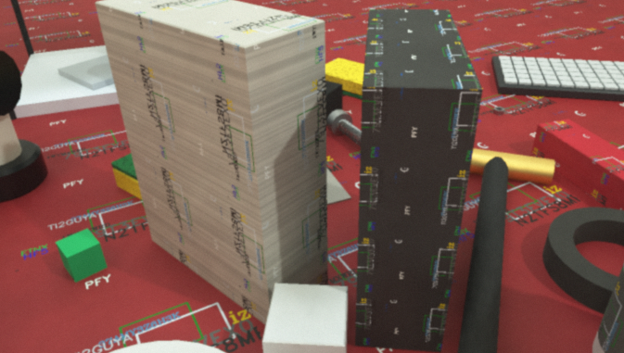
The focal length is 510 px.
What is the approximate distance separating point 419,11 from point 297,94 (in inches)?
5.25

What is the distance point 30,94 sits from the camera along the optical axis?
2.391ft

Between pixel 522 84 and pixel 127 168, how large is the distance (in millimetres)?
544

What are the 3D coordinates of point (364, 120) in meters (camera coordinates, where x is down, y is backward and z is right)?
(-0.030, -0.272, 0.028)

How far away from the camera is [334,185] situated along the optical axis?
540mm

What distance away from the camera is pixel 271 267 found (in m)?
0.354

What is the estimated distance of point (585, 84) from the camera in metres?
0.715

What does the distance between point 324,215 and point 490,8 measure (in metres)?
0.937

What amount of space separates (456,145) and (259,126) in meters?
0.111

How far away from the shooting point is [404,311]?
34.3 cm

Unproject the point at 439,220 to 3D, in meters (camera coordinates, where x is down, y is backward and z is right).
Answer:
(0.026, -0.300, 0.075)

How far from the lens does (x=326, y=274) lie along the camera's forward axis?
415mm

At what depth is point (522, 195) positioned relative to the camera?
0.521m

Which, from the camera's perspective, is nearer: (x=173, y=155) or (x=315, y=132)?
(x=315, y=132)

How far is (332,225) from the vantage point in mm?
487

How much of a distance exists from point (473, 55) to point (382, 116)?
0.680 meters

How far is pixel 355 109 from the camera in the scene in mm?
703

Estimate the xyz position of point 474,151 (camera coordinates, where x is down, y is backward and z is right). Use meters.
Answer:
(-0.027, -0.546, 0.174)

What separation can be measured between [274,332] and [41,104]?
559mm
